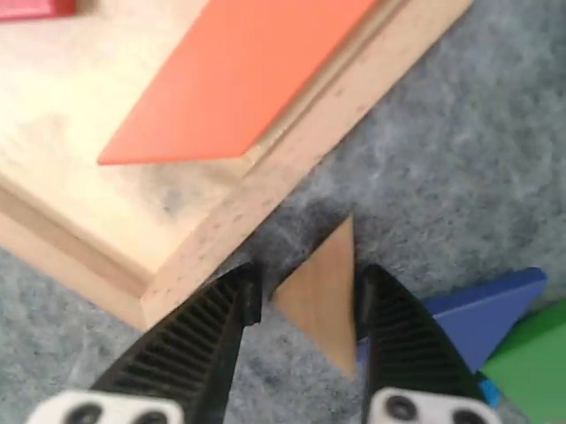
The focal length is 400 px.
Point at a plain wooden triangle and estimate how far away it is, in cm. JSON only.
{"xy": [319, 297], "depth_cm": 11.5}
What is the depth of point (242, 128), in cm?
9.2
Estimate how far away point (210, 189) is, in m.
0.107
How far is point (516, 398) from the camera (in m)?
0.129
